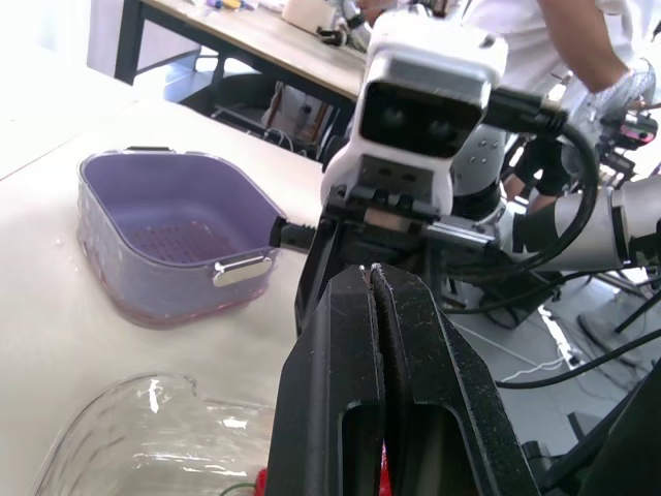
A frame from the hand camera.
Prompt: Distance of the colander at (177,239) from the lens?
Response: The colander at (177,239) sits about 384 mm away.

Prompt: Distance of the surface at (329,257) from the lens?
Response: The surface at (329,257) sits about 177 mm away.

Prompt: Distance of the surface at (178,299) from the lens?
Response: The surface at (178,299) sits about 297 mm away.

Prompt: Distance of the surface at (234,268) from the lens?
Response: The surface at (234,268) sits about 296 mm away.

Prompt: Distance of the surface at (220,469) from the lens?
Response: The surface at (220,469) sits about 249 mm away.

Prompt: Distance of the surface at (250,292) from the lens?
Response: The surface at (250,292) sits about 356 mm away.

